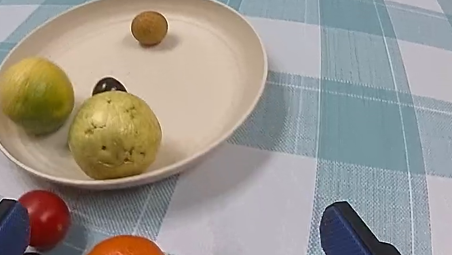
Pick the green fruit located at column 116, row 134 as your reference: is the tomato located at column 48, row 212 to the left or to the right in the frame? Left.
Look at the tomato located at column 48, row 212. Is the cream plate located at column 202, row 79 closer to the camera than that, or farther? Farther.
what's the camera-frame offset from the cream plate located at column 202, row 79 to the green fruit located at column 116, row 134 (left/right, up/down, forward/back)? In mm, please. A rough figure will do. Left by 47 millimeters / down by 32 millimeters / back by 85 millimeters.
